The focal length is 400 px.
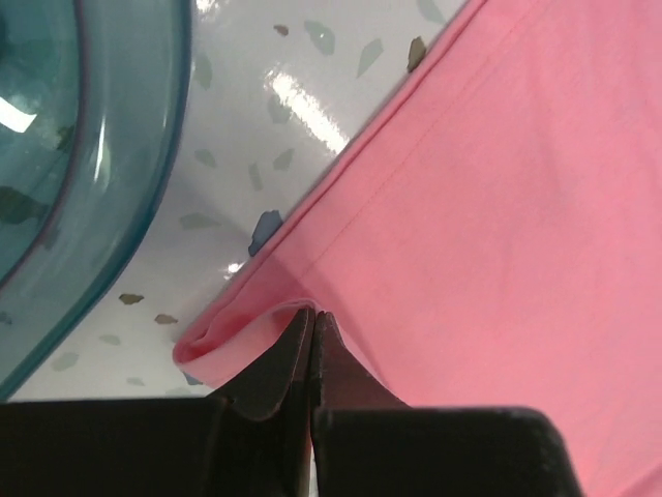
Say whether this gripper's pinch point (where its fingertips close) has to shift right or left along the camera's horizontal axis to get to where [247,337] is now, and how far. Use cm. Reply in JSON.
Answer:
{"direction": "left", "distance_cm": 3.1}

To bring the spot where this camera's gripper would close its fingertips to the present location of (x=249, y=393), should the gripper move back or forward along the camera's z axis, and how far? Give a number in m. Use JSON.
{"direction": "back", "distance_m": 0.073}

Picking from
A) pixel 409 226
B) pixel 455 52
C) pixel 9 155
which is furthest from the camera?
pixel 409 226

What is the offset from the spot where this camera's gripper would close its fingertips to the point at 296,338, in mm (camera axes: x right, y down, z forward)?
(-3, -1, -37)

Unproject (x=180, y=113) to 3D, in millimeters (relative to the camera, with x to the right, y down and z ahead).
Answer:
(-55, -48, 139)

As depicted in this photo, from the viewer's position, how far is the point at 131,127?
5.37 inches

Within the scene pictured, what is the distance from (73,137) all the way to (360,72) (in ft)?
0.336

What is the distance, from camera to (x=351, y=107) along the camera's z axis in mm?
156

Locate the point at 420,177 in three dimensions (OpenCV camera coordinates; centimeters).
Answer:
(3.6, -3.2, 17.6)

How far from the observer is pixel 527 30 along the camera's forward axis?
0.163m

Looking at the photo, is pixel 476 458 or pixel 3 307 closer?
pixel 476 458

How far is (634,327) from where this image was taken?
268 mm

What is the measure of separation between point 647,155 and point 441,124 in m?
0.126

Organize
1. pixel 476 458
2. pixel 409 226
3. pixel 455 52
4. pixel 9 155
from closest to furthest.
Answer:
pixel 476 458, pixel 9 155, pixel 455 52, pixel 409 226

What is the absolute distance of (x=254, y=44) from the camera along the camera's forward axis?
0.137m

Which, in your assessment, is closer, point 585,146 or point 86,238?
point 86,238

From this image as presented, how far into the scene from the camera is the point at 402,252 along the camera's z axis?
18.9 centimetres

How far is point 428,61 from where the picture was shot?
6.18 inches

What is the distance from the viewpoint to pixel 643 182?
0.217 meters

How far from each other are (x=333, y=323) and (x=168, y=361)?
0.302ft

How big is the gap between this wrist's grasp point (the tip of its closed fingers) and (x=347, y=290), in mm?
43

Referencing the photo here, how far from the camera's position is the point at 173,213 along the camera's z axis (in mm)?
152

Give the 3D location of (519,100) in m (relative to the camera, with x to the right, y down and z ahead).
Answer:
(0.080, -0.066, 0.175)

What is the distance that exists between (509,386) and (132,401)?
26.4 cm

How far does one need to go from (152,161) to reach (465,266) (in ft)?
0.492

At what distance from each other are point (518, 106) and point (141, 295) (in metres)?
0.179

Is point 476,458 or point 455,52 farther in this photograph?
point 455,52
